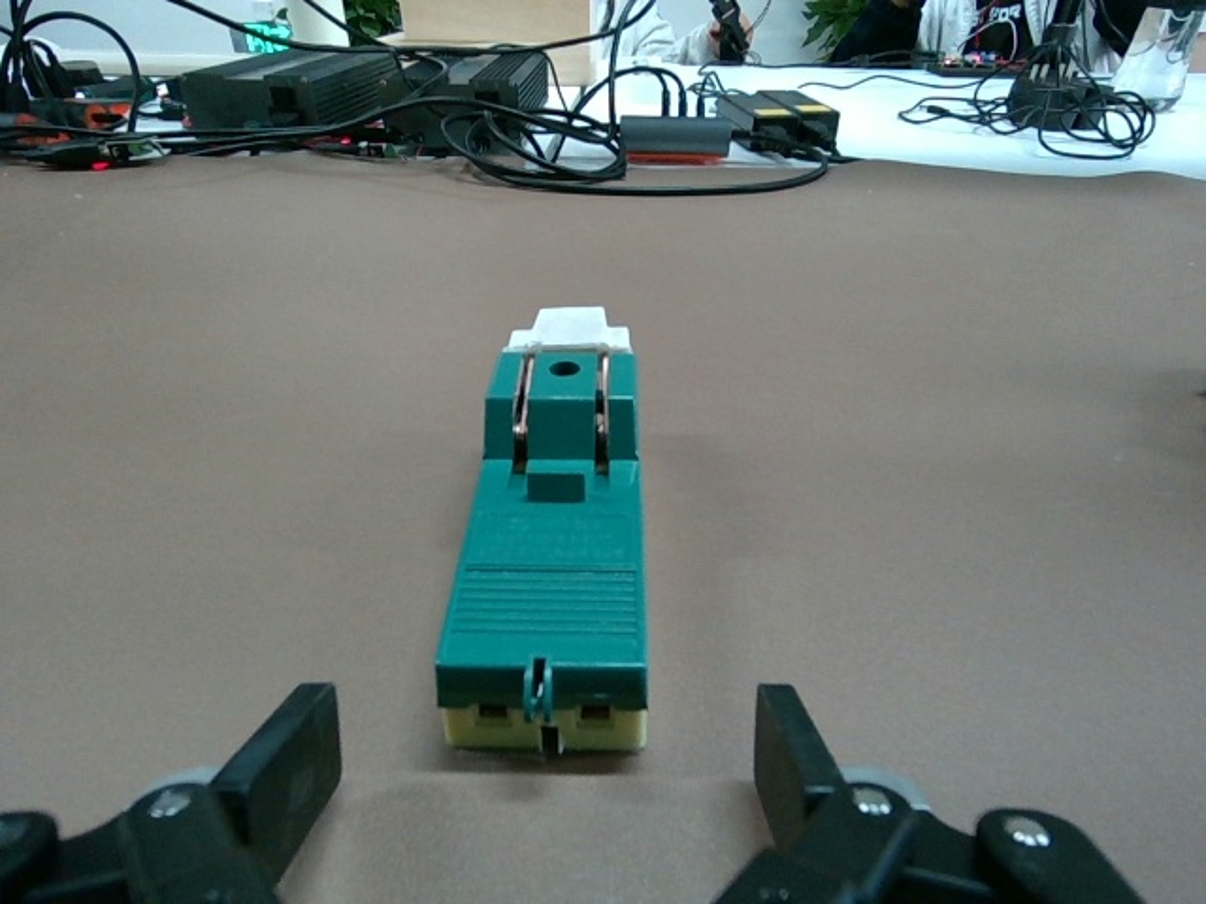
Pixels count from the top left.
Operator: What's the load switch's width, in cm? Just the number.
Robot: 4.3
